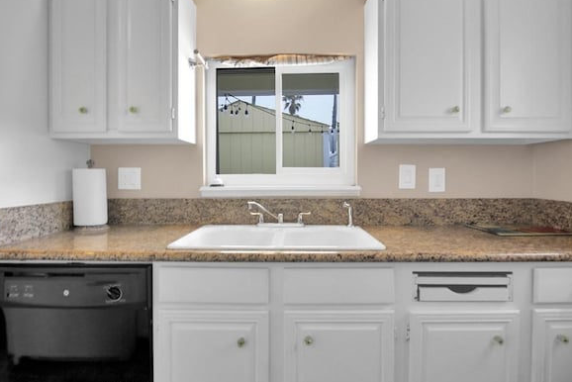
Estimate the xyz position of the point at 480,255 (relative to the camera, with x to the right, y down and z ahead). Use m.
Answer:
(0.73, 0.24, 1.31)

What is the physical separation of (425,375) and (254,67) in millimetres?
1774

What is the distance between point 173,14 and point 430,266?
1.60m

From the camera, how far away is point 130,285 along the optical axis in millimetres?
1266

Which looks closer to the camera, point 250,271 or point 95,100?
point 250,271

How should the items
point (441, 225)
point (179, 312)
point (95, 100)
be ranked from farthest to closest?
point (441, 225) → point (95, 100) → point (179, 312)

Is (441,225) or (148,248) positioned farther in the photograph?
(441,225)

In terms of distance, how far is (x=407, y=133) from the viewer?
1651mm

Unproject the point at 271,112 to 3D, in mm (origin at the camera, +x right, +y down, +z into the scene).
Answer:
(-89, -479, 2079)

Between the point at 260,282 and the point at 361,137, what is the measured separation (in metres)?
1.08

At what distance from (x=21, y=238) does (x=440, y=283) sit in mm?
1745

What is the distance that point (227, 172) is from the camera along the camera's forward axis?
2.09 metres

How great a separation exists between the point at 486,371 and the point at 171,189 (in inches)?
67.5

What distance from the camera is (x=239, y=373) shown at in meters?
1.31

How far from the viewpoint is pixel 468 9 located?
5.31ft

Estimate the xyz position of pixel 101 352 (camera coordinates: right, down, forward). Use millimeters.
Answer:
(-701, 613, 1283)

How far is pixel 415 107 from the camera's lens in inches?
64.2

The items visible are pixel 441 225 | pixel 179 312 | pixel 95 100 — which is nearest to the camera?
pixel 179 312

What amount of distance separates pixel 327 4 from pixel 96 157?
1.59 meters

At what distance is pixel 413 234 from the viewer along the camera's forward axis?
171 cm

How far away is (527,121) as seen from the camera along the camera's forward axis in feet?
5.38

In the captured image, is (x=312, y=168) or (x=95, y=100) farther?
(x=312, y=168)

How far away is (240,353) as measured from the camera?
4.28 ft
